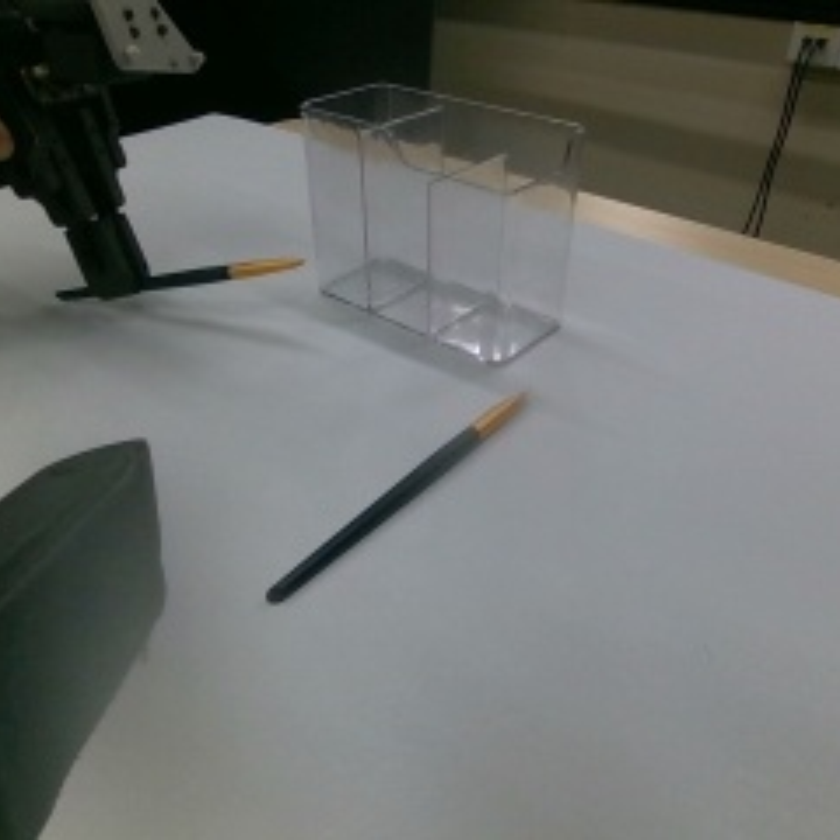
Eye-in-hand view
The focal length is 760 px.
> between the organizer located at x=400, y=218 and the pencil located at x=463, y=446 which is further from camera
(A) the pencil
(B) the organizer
B
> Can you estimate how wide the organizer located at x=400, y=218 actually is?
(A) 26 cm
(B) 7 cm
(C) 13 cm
C
